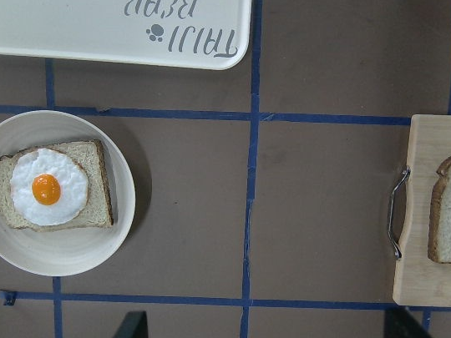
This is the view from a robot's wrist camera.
Sliding the plate located at [70, 251] over to the bread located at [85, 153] would move it in the image in this vertical direction: up.
Vertical direction in the photo, the egg slice to the plate located at [70, 251]: down.
